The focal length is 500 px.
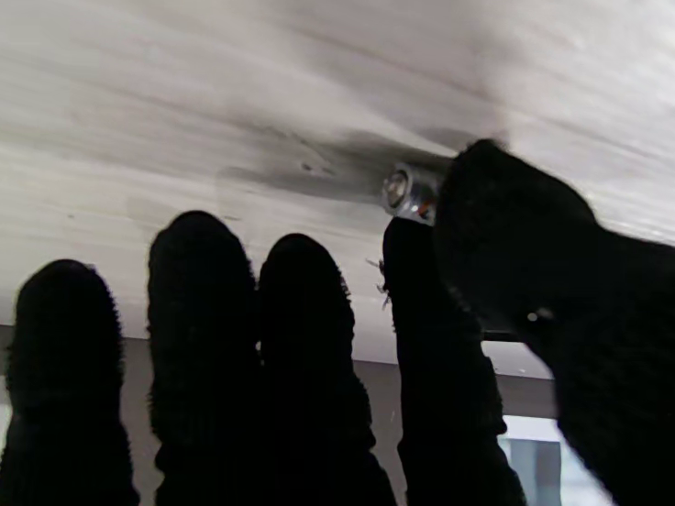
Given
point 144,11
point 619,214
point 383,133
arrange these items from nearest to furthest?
point 144,11
point 383,133
point 619,214

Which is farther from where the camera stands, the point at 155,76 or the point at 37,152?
the point at 37,152

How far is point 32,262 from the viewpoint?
191 mm

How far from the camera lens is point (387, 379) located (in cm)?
53.7

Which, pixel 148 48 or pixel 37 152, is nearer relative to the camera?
pixel 148 48

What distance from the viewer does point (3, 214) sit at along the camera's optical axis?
143 millimetres

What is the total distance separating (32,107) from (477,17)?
0.243ft

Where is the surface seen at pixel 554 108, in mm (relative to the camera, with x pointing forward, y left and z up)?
(78, -34, 23)

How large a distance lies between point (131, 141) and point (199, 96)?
2.3cm

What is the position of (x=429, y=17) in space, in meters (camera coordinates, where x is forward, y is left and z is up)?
(0.062, -0.012, 0.029)

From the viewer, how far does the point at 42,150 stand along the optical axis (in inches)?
4.03

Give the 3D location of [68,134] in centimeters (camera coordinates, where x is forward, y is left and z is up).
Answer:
(9.6, 5.0, 2.2)

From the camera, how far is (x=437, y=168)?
0.095 metres

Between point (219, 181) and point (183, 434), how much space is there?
0.053m

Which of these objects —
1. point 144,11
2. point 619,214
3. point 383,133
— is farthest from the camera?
point 619,214

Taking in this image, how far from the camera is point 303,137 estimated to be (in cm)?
9.1

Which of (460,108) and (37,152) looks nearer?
(460,108)

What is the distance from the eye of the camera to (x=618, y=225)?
0.117 metres

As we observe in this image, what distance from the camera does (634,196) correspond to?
103 millimetres

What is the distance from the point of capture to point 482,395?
0.337ft

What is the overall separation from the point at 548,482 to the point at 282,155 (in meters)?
0.652

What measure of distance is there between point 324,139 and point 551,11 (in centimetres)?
4.3
